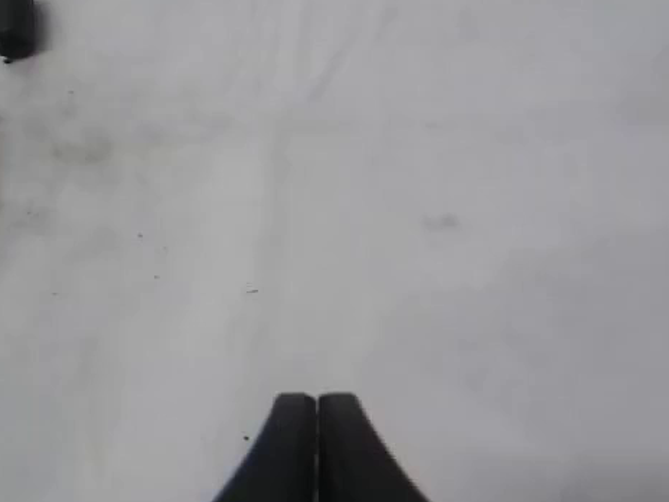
point x=537, y=400 camera range - 213mm
point x=518, y=318 to point x=270, y=282 dist - 82mm
point x=612, y=29 distance to camera - 261mm
point x=449, y=290 depth (from camera) - 231mm
point x=518, y=318/point x=369, y=67 farther from lens - point x=369, y=67
